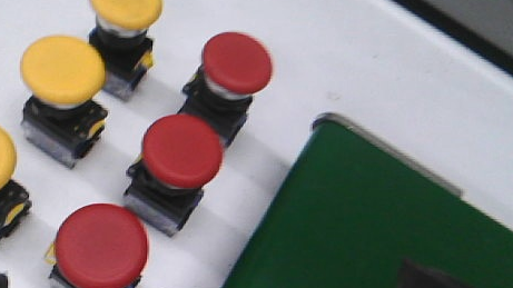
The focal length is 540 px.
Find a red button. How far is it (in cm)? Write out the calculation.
Position in the image: (101, 241)
Endpoints: (55, 248), (147, 248)
Size in pixels = 147 - 55 = 92 px
Real size ~ 3.7 cm
Depth = focal length * real size / size in pixels = 540 * 3.7 / 92 = 21.7 cm
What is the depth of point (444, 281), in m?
0.089
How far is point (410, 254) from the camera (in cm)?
25.8
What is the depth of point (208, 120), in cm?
30.7
